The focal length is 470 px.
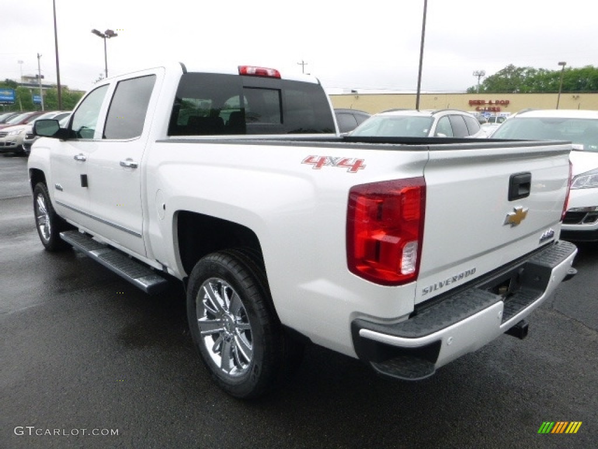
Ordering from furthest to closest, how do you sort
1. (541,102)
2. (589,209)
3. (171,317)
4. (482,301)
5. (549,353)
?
(541,102)
(589,209)
(171,317)
(549,353)
(482,301)

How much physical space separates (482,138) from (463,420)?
229 centimetres

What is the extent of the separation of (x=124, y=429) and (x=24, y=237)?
5131 millimetres

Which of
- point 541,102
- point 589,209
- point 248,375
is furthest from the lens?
point 541,102

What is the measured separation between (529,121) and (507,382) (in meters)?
5.11

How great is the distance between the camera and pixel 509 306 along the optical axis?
2607 millimetres

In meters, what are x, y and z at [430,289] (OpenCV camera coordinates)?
(0.59, 0.29, 2.12)

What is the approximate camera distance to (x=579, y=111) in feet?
23.0

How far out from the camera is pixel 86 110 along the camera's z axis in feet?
14.8

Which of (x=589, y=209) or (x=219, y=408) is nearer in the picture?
(x=219, y=408)

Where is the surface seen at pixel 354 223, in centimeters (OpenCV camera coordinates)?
(23, 0, 195)

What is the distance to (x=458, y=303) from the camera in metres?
2.22

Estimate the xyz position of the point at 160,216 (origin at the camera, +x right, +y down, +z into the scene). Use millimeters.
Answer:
(-916, -52, 3094)

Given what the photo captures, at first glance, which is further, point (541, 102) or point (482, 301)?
point (541, 102)

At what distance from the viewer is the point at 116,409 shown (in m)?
2.69

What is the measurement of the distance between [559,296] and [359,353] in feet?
10.4

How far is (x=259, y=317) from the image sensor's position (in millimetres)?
2436

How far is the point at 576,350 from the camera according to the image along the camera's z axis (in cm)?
337

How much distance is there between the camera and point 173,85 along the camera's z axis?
3307mm

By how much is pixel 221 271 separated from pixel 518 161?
173 cm

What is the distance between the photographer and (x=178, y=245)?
3.07 m

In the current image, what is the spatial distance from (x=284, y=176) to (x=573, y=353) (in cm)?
256
